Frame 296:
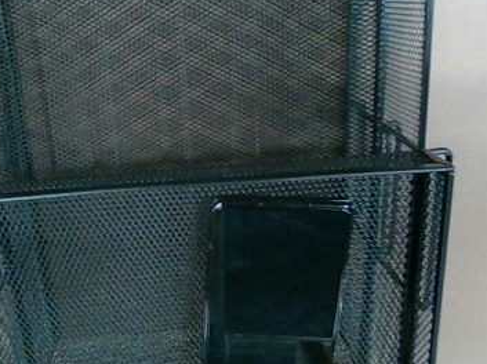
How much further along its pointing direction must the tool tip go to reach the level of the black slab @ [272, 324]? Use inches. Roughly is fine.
4 in.
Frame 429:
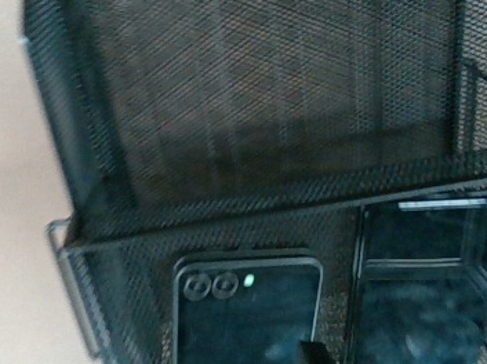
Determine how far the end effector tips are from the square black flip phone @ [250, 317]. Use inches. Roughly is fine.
4 in.
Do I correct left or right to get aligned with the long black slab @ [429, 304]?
Right.
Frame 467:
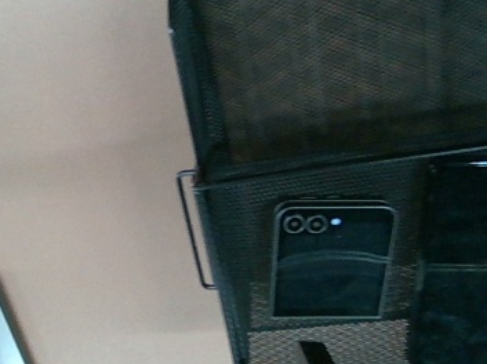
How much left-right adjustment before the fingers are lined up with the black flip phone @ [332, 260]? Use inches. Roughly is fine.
4 in to the right.
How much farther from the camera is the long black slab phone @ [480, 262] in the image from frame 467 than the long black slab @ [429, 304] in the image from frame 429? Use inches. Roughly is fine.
2 in.
